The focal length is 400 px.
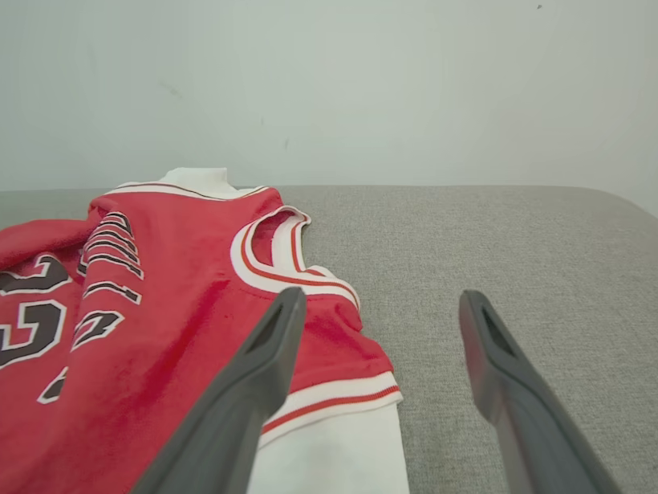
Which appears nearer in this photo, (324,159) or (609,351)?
(609,351)

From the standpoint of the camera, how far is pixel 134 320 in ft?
0.705

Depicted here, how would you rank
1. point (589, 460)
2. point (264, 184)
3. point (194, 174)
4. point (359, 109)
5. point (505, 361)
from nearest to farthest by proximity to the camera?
point (589, 460) → point (505, 361) → point (194, 174) → point (359, 109) → point (264, 184)

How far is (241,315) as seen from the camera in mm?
232

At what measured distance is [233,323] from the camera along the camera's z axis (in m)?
0.229

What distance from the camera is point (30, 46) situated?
594mm

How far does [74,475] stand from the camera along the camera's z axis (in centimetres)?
16.3

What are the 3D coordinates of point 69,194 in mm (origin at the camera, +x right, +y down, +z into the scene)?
(-275, -56, 453)

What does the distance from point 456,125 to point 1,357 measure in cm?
58.2

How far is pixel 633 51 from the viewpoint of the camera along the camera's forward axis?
20.39 inches

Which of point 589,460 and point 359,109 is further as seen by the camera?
point 359,109

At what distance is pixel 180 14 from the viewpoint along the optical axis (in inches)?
21.89

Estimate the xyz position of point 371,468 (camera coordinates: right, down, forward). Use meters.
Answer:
(0.018, 0.094, 0.166)

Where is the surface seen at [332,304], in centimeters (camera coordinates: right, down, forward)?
(0.2, 3.1, 21.4)

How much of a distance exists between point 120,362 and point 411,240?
21.1 centimetres

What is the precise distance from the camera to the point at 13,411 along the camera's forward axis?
200 mm

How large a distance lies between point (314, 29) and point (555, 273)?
0.465 m

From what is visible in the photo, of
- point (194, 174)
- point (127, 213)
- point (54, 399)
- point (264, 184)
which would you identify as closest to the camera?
point (54, 399)

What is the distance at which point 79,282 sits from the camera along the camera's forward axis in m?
0.273

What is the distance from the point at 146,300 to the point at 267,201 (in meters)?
0.151

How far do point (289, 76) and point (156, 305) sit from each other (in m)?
0.453

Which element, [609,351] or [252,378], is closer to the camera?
[252,378]

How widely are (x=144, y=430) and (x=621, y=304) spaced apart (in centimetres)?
28.8
